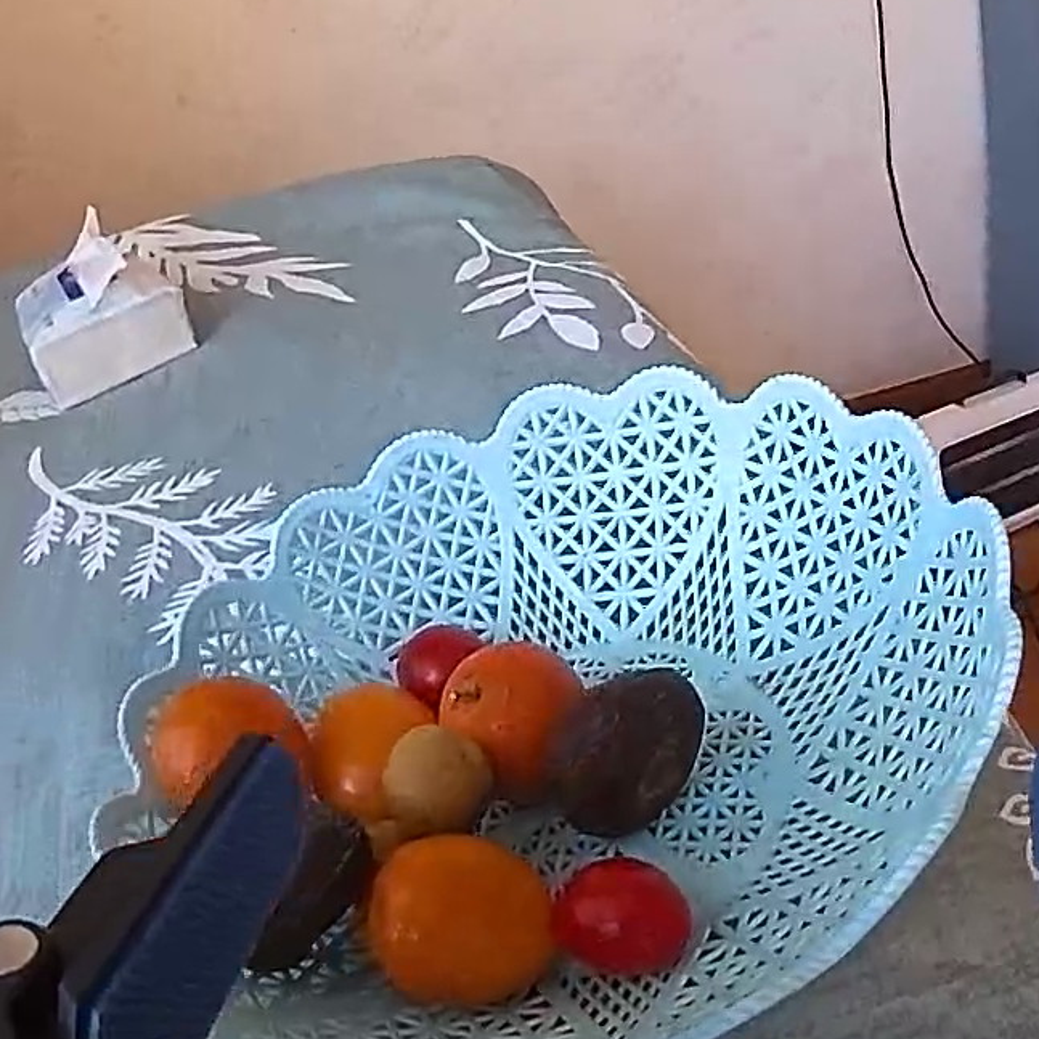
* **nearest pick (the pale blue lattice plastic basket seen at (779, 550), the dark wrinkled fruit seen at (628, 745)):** The dark wrinkled fruit
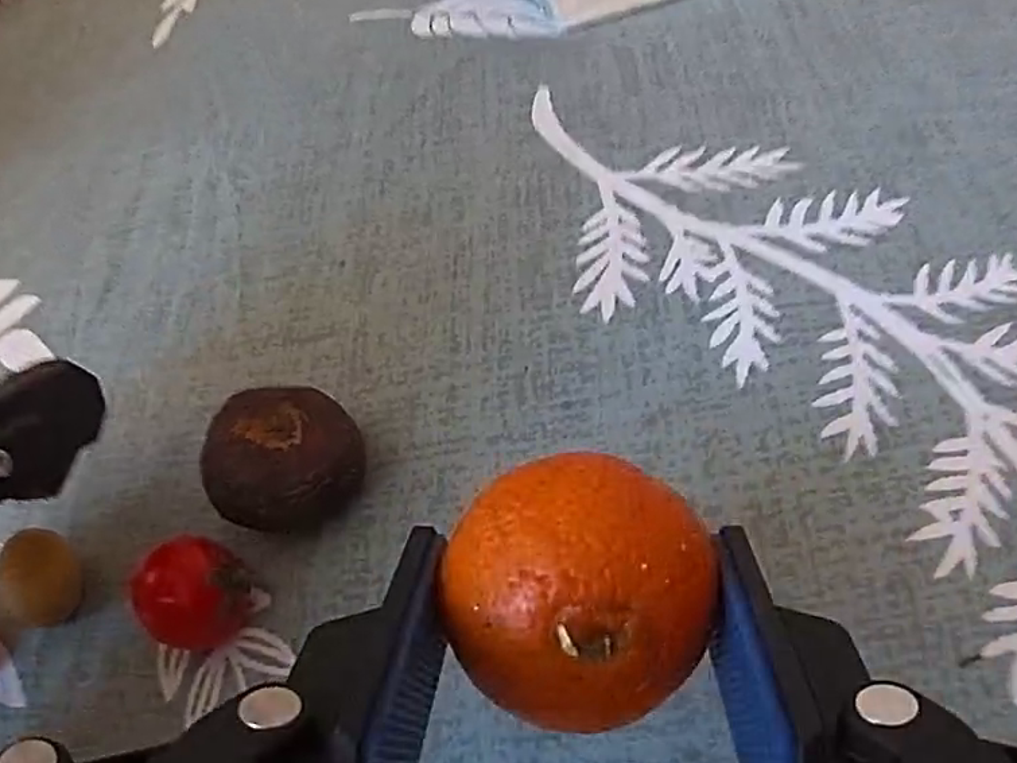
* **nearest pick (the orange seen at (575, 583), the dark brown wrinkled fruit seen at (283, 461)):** The orange
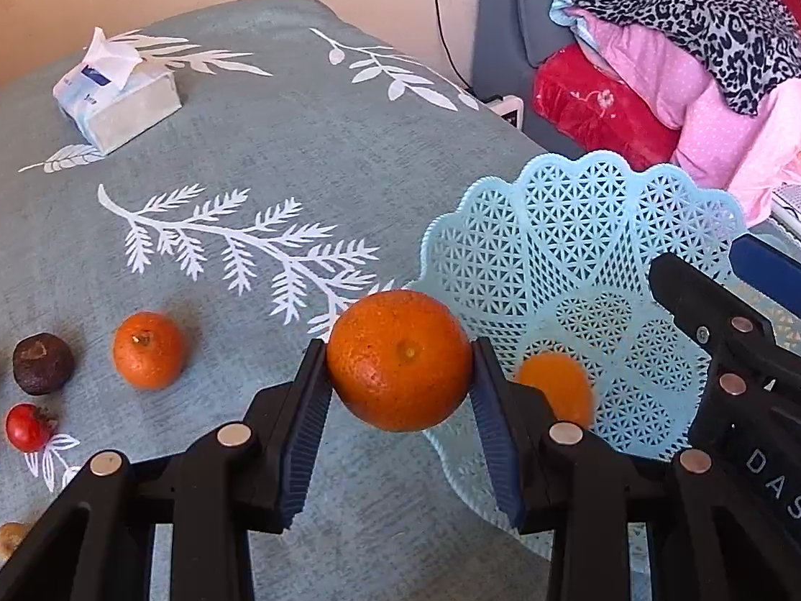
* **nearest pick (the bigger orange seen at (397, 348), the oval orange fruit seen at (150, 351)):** The bigger orange
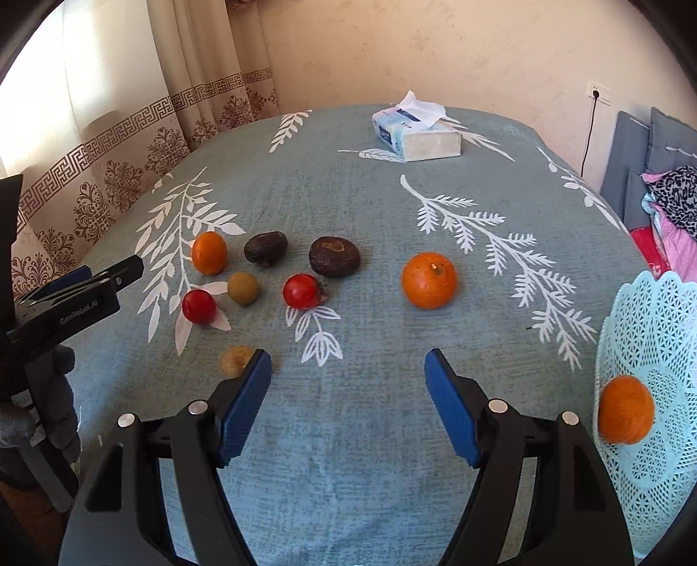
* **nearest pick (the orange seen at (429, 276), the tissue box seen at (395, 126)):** The orange
